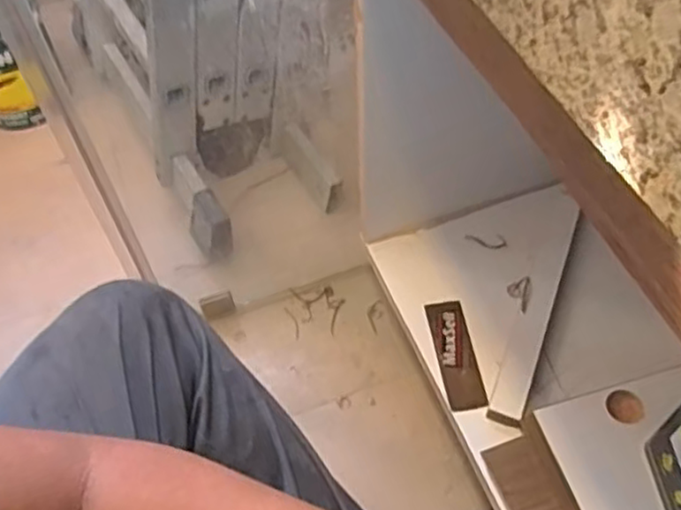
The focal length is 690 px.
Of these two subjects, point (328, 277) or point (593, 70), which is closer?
point (593, 70)

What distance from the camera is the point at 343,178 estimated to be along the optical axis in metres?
1.089

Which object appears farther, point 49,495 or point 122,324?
point 122,324

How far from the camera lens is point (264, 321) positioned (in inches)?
38.20

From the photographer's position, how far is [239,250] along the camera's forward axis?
107.4cm

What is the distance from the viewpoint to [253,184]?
3.826 ft

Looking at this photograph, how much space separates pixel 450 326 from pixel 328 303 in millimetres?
240

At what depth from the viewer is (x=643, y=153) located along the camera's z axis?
0.251 meters

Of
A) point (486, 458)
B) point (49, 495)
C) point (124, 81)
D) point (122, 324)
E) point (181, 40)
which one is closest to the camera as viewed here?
point (49, 495)

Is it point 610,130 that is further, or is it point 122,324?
point 122,324

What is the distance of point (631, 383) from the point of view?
70.0 centimetres

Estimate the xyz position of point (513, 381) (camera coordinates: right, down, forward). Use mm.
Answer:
(184, 135, 729)

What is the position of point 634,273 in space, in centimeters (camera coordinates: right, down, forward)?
(14.6, 0.9, 34.0)

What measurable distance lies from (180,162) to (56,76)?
44.7 cm

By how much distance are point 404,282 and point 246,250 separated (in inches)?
12.79

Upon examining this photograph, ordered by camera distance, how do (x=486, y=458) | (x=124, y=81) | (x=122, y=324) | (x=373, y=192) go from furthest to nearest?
(x=124, y=81)
(x=373, y=192)
(x=486, y=458)
(x=122, y=324)

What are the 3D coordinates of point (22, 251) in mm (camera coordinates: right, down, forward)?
(-515, -6, 1110)

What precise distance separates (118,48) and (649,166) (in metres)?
1.162

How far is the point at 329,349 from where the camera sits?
94.4 centimetres

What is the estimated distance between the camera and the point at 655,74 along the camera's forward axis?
0.232 m

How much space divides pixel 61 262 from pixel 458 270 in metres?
0.660

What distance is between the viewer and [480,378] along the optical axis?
748mm

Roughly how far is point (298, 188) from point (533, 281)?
460mm
